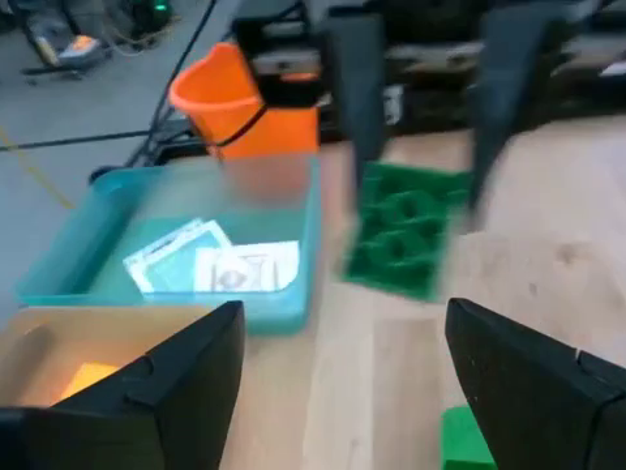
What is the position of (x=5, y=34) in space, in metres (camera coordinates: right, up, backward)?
(-3.500, 2.281, -4.699)

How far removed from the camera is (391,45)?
0.602ft

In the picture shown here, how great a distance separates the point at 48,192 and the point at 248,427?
2515 mm

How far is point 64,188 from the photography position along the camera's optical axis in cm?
231.7

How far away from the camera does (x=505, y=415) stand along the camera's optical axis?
8.1 centimetres

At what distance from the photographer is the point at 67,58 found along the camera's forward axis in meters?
3.628

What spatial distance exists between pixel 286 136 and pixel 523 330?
1.229 feet

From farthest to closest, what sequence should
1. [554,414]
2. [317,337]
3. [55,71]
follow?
[55,71]
[317,337]
[554,414]

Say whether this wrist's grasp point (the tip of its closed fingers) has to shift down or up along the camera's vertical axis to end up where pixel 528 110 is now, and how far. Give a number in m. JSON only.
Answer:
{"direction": "up", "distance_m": 0.070}

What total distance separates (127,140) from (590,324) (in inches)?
108.81

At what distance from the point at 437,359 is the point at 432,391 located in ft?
0.083

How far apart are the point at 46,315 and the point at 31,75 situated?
4.603 m

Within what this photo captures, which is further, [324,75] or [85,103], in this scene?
[85,103]

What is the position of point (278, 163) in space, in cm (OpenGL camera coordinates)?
(-3.7, 7.4, -44.1)

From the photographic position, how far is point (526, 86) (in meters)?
0.157

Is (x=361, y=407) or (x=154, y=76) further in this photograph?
(x=154, y=76)

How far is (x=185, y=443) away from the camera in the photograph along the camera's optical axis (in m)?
0.068

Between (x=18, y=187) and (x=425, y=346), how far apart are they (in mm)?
2805

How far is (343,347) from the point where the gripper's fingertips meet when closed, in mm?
235

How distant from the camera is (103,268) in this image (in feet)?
1.474

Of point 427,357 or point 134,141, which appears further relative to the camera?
point 134,141

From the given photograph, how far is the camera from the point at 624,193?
400 millimetres

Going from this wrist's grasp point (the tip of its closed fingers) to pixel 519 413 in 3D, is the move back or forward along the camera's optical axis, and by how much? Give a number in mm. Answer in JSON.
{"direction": "back", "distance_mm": 33}

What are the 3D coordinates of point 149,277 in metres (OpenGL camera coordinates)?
(-0.147, -0.038, -0.373)

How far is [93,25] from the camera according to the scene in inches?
153.36

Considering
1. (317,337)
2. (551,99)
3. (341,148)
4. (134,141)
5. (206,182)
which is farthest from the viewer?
(134,141)

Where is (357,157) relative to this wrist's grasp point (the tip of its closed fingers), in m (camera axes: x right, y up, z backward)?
(0.009, 0.048, -0.045)
